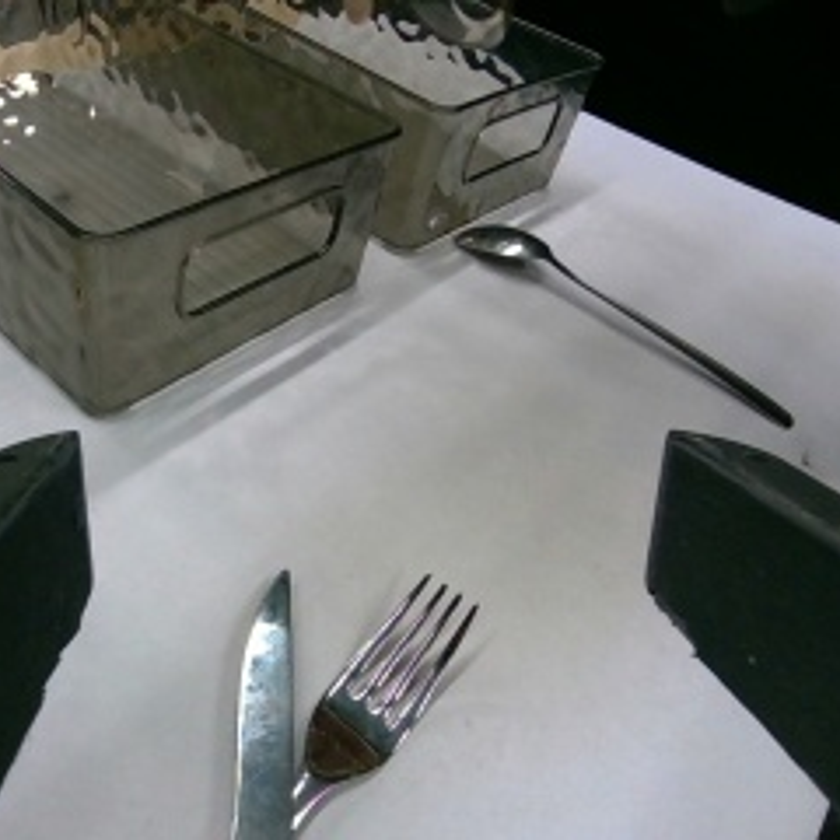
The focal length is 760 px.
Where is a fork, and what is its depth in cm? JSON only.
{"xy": [369, 708], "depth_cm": 21.1}
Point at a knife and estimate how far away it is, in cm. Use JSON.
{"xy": [267, 698], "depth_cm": 20.8}
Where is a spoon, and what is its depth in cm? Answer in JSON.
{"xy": [498, 243], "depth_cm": 39.3}
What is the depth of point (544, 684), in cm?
22.7
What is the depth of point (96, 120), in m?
0.42
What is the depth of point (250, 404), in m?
0.29
